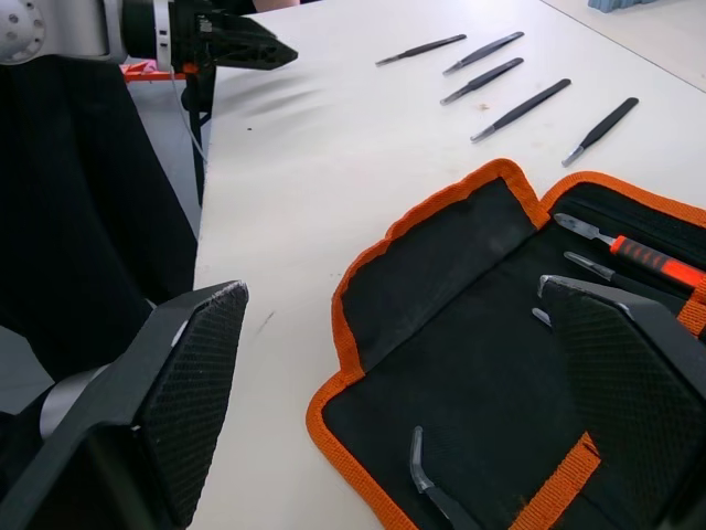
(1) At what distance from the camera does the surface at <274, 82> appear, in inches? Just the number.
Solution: 16.7
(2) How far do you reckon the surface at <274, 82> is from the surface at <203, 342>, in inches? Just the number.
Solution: 15.9
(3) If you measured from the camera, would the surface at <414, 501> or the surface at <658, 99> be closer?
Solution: surface at <414, 501>
